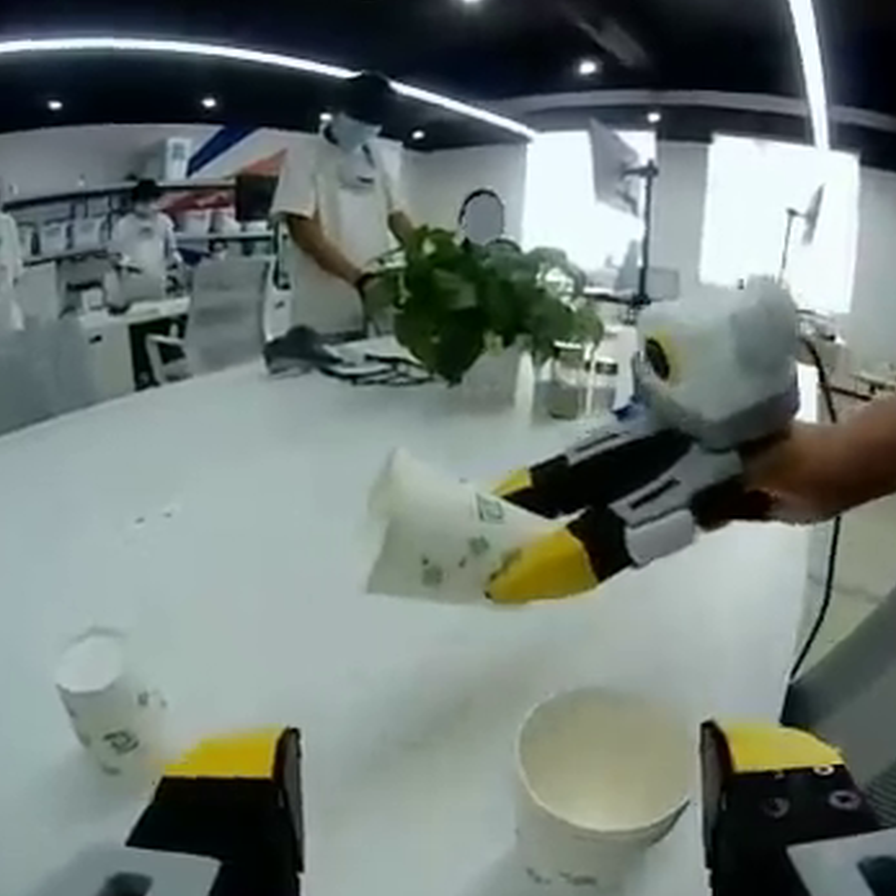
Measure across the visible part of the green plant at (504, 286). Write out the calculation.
Actual size ~ 30.7 cm
Endpoints: (394, 318), (570, 268)
Apparent size = sqrt((570 - 394)**2 + (318 - 268)**2) = 183 px
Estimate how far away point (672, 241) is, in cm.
526.7
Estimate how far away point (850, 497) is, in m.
0.259
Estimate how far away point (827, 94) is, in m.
3.211
